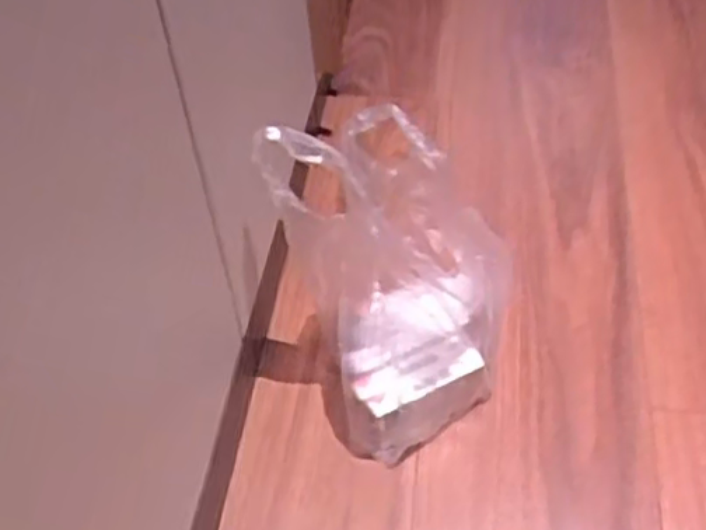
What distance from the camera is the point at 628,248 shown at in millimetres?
835

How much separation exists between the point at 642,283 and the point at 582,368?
0.109 meters

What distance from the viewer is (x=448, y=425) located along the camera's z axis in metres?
0.734

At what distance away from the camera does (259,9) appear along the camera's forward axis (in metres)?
0.898

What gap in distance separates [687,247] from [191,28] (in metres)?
0.564

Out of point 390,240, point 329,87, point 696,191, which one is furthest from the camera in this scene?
point 329,87

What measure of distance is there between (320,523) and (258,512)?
0.161 ft

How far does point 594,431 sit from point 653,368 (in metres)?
0.083

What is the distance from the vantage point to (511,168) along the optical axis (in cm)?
107.9

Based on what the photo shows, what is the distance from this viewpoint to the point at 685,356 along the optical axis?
2.482 feet

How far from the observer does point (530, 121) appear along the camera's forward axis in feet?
3.474

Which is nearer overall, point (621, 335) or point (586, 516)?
point (586, 516)

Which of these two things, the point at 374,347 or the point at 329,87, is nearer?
the point at 374,347

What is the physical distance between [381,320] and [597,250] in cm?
26.3

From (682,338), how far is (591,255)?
123mm

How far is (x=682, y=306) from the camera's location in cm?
78.9

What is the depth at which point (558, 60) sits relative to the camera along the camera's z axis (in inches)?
38.77

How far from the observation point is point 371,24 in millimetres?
1068

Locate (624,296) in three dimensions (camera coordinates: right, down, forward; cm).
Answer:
(25.4, 3.0, 80.9)

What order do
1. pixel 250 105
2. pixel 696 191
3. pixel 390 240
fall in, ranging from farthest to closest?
pixel 250 105 > pixel 696 191 > pixel 390 240

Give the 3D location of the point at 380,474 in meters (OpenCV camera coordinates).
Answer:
(0.022, 0.172, 0.715)

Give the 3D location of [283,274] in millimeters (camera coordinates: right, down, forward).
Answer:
(-60, 8, 765)
